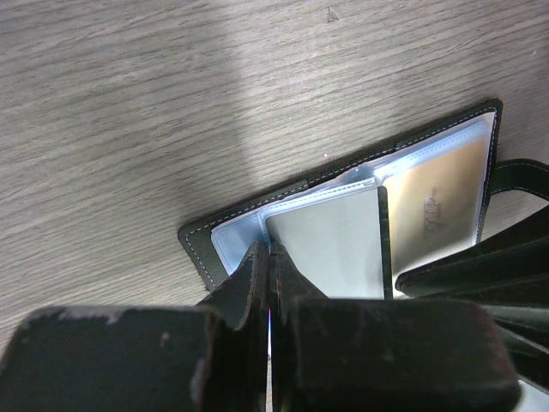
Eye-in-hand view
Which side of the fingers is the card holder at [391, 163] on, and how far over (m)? right by 0.055 m
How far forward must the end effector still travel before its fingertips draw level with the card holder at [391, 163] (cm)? about 2.7 cm
